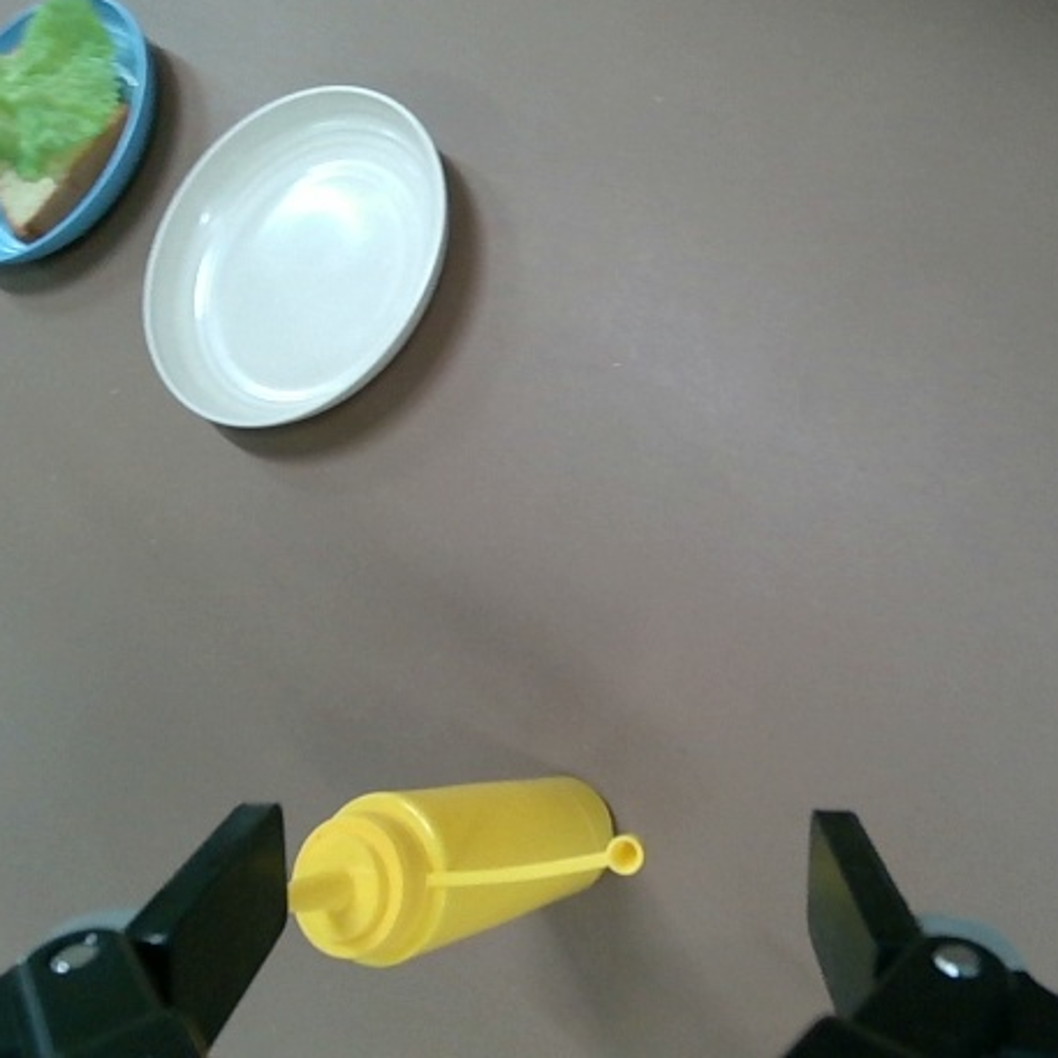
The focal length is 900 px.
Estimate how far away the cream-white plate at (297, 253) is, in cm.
48.6
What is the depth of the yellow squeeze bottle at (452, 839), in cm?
27.4
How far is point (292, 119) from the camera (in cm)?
50.9
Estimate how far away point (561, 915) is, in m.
0.373
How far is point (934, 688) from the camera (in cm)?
34.2
